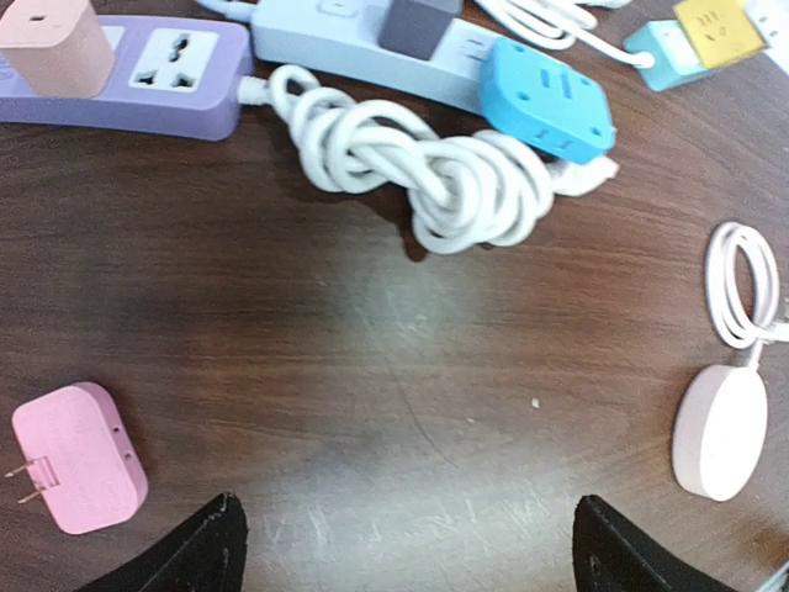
Drawing a vertical line through the pink block at [86, 471], how many of the blue square adapter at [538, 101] and the pink block at [86, 471] lie strictly to its left in the picture: one or none?
=> none
Which way should the gripper drift, left or right, to bump into the blue square adapter?
=> right
To centre the pink block at [86, 471], which direction would be counterproductive to pan, right or left?
=> right
